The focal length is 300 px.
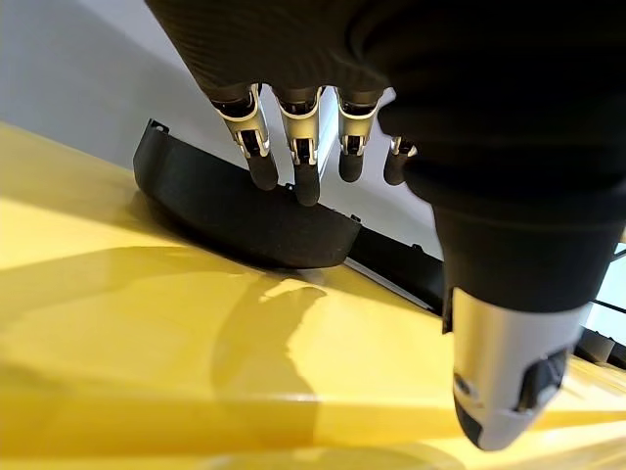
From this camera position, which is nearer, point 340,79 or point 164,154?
point 340,79

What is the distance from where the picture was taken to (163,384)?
67 millimetres

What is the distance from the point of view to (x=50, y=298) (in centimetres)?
7.9

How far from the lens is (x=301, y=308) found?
0.501 feet

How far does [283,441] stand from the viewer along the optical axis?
7.8 centimetres

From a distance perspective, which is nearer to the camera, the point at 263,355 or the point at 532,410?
the point at 532,410

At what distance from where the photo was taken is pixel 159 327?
0.087 m

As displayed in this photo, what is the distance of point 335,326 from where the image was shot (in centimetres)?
14.6

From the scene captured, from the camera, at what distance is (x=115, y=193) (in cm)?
24.1

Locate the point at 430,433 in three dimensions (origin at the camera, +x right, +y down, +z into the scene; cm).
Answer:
(3.8, 6.2, 10.6)

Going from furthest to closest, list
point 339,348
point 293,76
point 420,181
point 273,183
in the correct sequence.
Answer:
point 273,183
point 339,348
point 293,76
point 420,181

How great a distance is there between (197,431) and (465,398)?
2.52 inches

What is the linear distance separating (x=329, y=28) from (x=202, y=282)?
10.7 centimetres

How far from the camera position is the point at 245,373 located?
0.082 metres

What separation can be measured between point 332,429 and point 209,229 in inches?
5.61

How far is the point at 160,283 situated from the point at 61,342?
0.051m

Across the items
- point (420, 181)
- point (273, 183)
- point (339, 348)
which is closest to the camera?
point (420, 181)

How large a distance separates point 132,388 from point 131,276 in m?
0.060

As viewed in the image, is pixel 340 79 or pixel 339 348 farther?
pixel 339 348

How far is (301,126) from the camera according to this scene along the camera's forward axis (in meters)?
0.163

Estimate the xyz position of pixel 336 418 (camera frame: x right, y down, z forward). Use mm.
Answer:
(5, 47, 86)

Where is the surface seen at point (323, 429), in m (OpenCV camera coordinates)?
(0.001, 0.048, 0.084)
